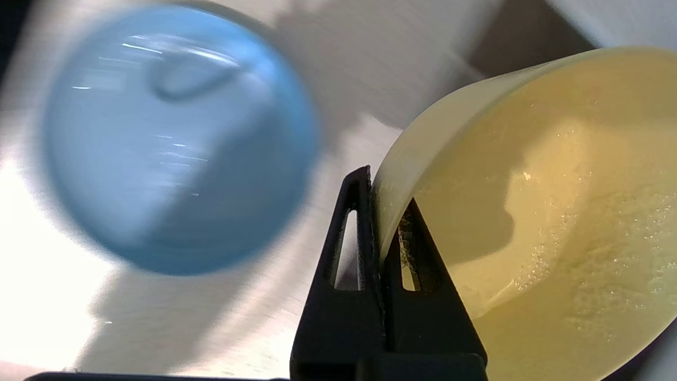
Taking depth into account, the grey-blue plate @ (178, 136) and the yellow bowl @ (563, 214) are 265 millimetres apart.
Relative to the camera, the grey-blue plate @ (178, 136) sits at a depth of 286 millimetres.
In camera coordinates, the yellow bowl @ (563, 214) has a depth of 163 millimetres.
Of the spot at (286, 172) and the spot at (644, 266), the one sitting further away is the spot at (286, 172).
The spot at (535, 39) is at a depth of 367 millimetres.
